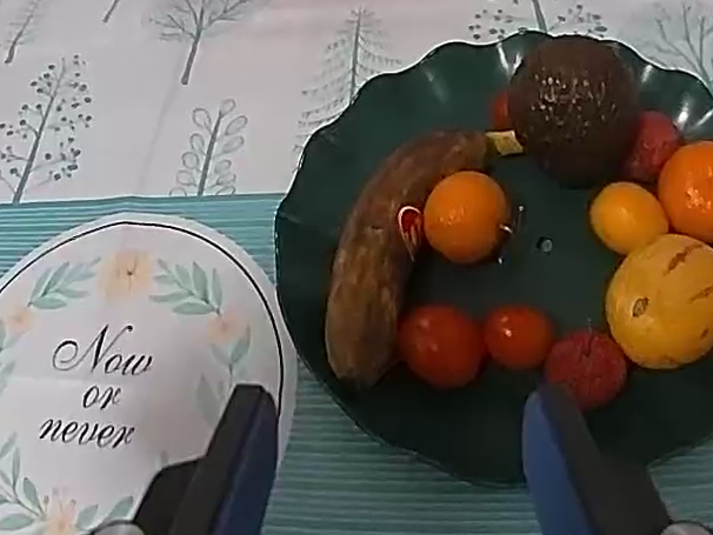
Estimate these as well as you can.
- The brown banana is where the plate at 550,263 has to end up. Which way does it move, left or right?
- Left.
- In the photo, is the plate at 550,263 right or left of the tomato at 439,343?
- Right.
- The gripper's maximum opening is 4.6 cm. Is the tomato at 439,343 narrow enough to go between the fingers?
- Yep.
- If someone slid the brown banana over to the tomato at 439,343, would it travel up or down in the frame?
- Down.
